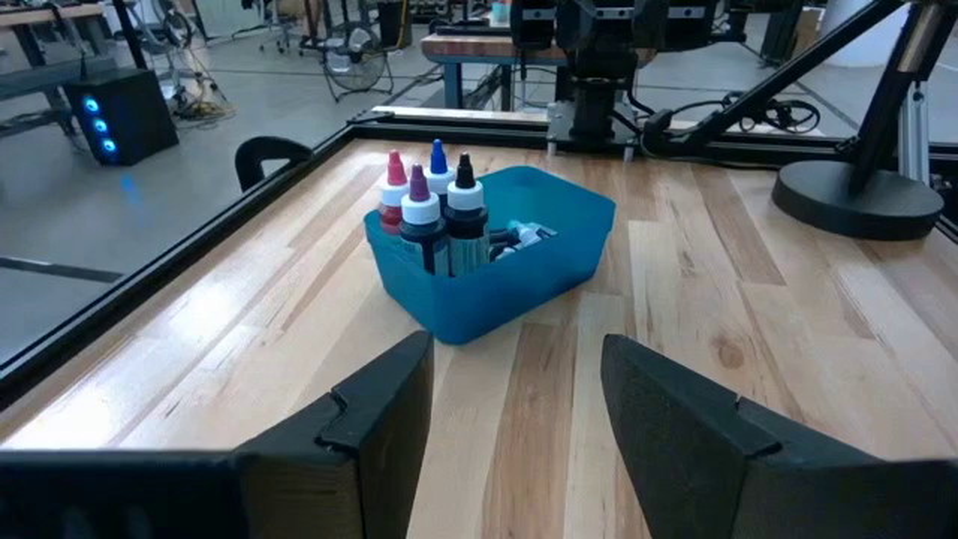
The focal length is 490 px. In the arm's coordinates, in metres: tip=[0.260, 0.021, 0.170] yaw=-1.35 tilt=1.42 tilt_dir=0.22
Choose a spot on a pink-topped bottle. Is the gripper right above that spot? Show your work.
Pink-topped bottle: pixel (394, 187)
Going straight down, the gripper lands: below the image
Error right in the image: about -0.079 m
Error up in the image: about 0.267 m
Image right, in the arm's axes = (cos(yaw), sin(yaw)) = (cos(-1.35), sin(-1.35)) = (0.219, -0.976)
Image up, in the arm's axes = (-sin(yaw), cos(yaw)) = (0.976, 0.219)
Move = error right * image right + error up * image up = -0.079 * (0.219, -0.976) + 0.267 * (0.976, 0.219) = (0.243, 0.136) m
New position = tip + move = (0.260, 0.021) + (0.243, 0.136) = (0.503, 0.157) m
Length of the move = sqrt(0.243^2 + 0.136^2) = 0.278 m
Lined up (within 0.02 m)? 0.278 >= 0.02, so no
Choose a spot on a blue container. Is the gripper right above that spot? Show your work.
Blue container: pixel (460, 306)
Going straight down, the gripper lands: below the image
Error right in the image: about -0.027 m
Error up in the image: about 0.198 m
Image right, in the arm's axes = (cos(yaw), sin(yaw)) = (cos(-1.35), sin(-1.35)) = (0.219, -0.976)
Image up, in the arm's axes = (-sin(yaw), cos(yaw)) = (0.976, 0.219)
Move = error right * image right + error up * image up = -0.027 * (0.219, -0.976) + 0.198 * (0.976, 0.219) = (0.187, 0.070) m
New position = tip + move = (0.260, 0.021) + (0.187, 0.070) = (0.447, 0.091) m
Length of the move = sqrt(0.187^2 + 0.070^2) = 0.200 m
Lined up (within 0.02 m)? 0.200 >= 0.02, so no
